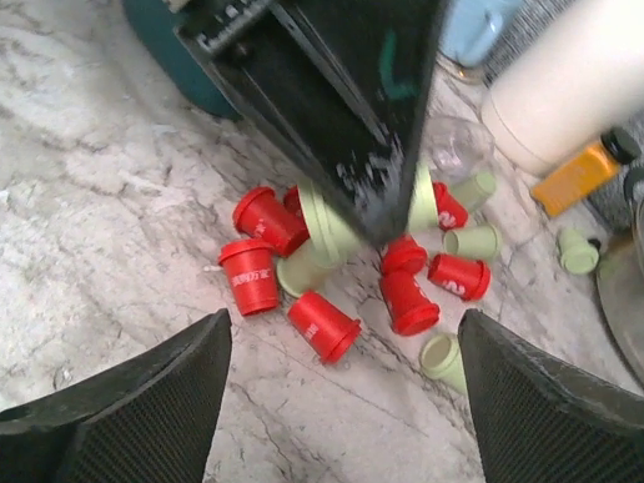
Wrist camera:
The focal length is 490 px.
If the red pod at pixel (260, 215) and the orange bottle at pixel (602, 159) swapped places, would the red pod end up closer to the camera than it is now?
Answer:
no
If a torch held at the camera lights two identical objects, which ends up lit more weakly, the orange bottle at pixel (602, 159) or the red pod?
Answer:
the orange bottle
Scanning the gripper left-to-right across the camera view, does it line up with the orange bottle at pixel (602, 159) before or after crossing where it is now?
Answer:
after
If the red pod and the orange bottle at pixel (602, 159) traded places, would the orange bottle at pixel (602, 159) then be on the right or left of the red pod in the photo?
Answer:
left
Would you disagree or agree that, from the camera's view, the red pod is not on the gripper's left?
Answer:
disagree
